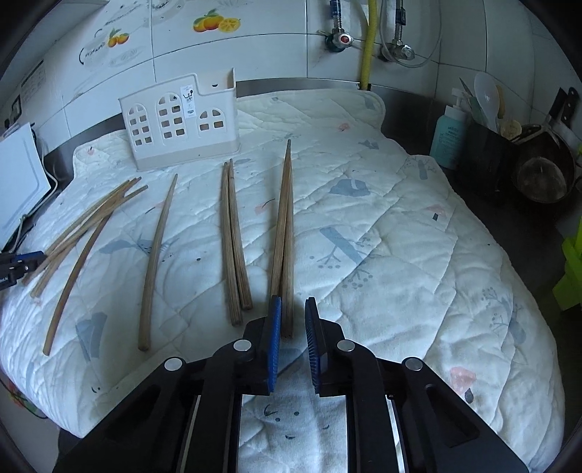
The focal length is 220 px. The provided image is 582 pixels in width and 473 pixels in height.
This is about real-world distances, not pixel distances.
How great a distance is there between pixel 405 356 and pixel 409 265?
0.073 metres

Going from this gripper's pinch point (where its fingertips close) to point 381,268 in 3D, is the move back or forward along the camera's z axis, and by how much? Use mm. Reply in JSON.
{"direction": "forward", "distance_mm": 24}

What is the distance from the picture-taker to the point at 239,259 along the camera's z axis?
156mm

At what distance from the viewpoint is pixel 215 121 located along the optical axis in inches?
11.08

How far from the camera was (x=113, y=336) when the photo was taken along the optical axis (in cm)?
11.2

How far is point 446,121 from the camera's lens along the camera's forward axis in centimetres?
28.4

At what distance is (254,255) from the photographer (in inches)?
6.52

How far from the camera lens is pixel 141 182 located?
0.276 metres

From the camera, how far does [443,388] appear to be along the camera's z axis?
0.154 feet

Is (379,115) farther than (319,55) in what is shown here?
Yes

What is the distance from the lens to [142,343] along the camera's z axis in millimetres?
110

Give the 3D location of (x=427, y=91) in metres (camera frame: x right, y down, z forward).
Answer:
(0.335, -0.383, 0.369)

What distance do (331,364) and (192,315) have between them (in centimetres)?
9.7

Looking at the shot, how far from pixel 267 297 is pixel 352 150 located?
287 millimetres

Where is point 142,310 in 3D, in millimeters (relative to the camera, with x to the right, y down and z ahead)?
(-105, 44, 129)

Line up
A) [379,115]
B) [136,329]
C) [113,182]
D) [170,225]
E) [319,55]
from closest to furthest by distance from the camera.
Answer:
1. [136,329]
2. [170,225]
3. [113,182]
4. [319,55]
5. [379,115]

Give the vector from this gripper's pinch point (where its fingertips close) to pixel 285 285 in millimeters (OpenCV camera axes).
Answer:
(-4, -12, 12)

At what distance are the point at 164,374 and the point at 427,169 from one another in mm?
350

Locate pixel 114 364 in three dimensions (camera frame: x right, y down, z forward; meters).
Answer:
(-0.115, 0.076, 0.097)

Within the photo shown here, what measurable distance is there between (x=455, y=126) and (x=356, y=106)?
20.9cm

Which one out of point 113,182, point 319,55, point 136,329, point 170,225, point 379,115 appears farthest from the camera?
point 379,115

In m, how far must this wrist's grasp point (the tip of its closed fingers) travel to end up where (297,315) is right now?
0.005

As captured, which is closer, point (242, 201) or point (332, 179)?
point (242, 201)

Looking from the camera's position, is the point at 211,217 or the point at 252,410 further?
the point at 211,217

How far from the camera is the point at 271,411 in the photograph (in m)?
0.088

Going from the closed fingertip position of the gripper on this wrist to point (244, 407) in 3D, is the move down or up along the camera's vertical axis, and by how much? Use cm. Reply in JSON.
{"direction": "down", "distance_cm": 4.3}

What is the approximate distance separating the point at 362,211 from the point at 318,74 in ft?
1.205
